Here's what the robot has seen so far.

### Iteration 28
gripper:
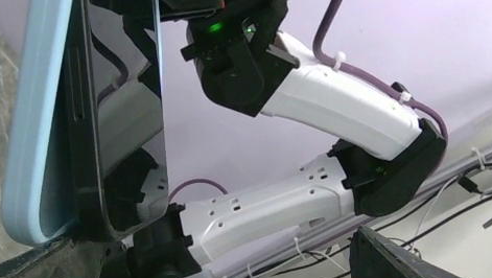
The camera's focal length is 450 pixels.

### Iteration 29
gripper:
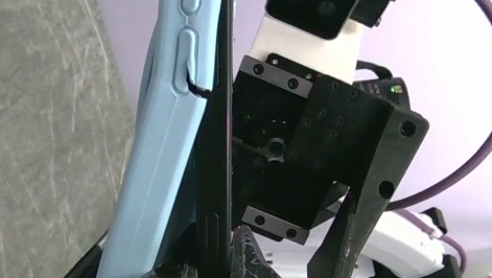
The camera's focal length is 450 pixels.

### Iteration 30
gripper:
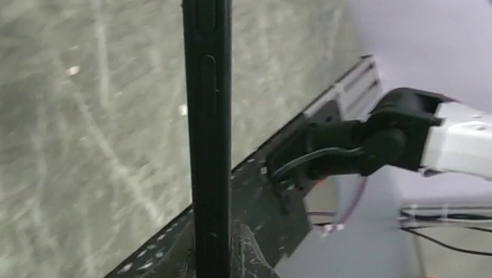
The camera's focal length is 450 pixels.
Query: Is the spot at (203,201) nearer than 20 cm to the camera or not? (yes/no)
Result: yes
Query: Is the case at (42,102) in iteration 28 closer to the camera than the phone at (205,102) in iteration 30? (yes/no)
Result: no
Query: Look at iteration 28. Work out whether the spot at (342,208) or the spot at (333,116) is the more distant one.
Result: the spot at (342,208)
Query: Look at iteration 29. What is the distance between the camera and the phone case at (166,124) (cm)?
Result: 9.8 cm
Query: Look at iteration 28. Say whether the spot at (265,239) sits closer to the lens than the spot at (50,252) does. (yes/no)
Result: no
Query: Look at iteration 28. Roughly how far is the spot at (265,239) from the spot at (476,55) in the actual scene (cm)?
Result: 50.6 cm
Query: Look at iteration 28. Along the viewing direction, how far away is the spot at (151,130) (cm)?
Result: 16.1 cm
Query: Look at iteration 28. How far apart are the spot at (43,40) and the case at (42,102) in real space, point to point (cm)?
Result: 1.6 cm
